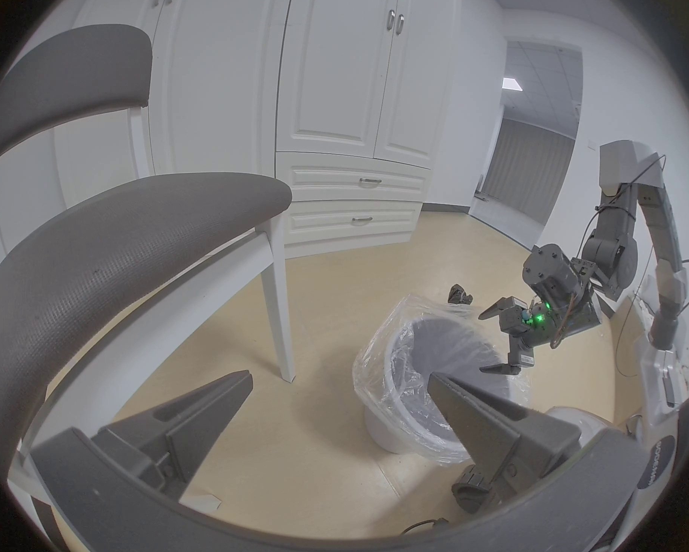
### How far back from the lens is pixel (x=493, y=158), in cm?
435.5 cm

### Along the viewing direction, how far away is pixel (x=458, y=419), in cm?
6.2 cm

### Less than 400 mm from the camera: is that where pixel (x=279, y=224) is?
Yes

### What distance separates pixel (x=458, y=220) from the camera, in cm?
188.9 cm

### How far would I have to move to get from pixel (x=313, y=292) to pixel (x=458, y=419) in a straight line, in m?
0.665 m

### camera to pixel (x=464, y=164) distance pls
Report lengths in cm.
175.4 cm

